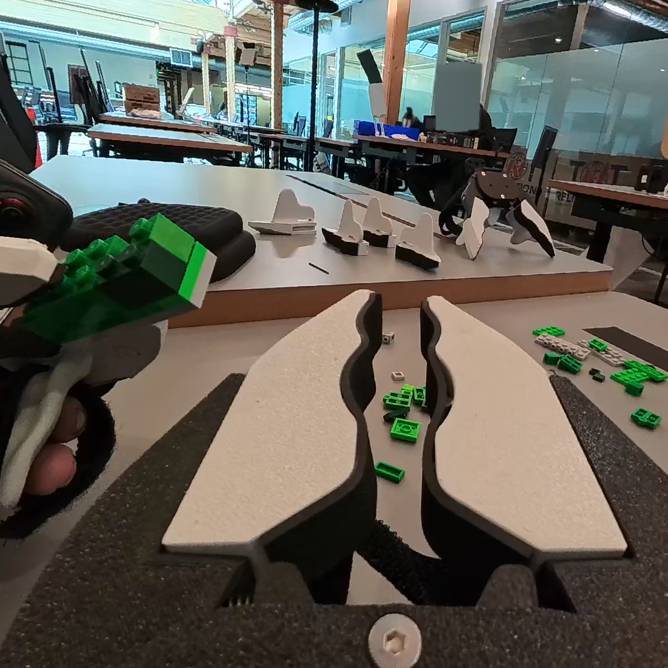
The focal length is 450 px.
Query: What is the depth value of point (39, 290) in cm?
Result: Roughly 11.5 cm
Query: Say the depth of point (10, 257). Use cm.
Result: Roughly 11.0 cm
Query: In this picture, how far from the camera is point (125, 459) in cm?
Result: Roughly 24.7 cm
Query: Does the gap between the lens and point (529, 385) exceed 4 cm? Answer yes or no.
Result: Yes
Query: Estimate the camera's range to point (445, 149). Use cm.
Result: Roughly 294.6 cm
